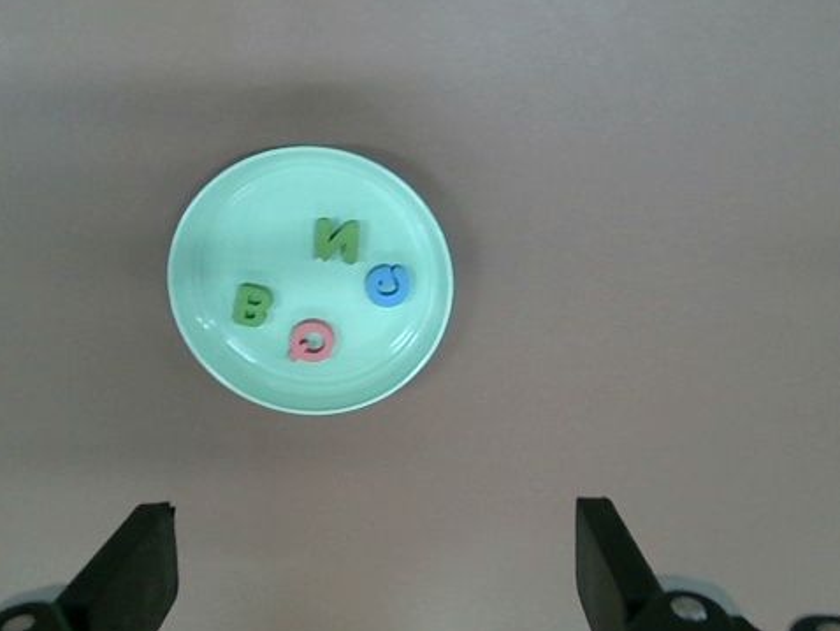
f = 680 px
Input: Left or right: where is the green plate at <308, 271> relative to the jaws?
Output: Left.
Input: Fingertips to the green letter at <253, 297>, what's the distance?
Output: Approx. 0.354 meters.
Input: Depth estimate for the green plate, please.
Output: Approx. 0.496 meters.
Input: Which direction along the image's vertical axis must the gripper shift to point at the green plate?
Output: Up.
